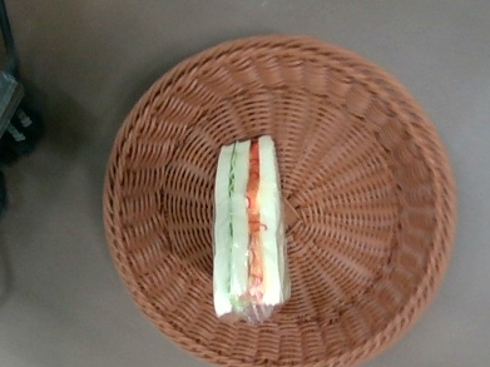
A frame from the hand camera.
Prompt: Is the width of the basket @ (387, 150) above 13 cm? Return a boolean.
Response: true

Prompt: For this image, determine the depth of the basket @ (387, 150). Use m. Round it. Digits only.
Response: 0.42

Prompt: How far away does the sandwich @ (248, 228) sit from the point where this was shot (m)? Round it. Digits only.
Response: 0.37

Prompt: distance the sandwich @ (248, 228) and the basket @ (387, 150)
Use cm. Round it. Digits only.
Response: 15

